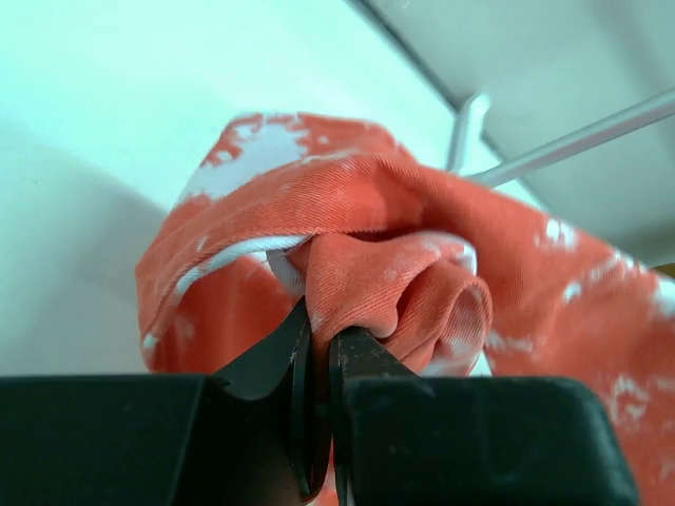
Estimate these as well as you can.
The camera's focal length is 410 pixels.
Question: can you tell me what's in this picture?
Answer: a dark two-fingered gripper is pinching a bunched orange-red cloth with white patches, with a pale surface and a light-coloured bar behind it.

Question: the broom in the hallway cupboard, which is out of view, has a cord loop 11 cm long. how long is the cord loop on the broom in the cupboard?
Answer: 11 cm

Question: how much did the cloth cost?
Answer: can't tell from the photo

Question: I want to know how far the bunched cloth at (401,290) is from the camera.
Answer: Roughly 12.1 centimetres.

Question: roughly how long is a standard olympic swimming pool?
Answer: 50 metres

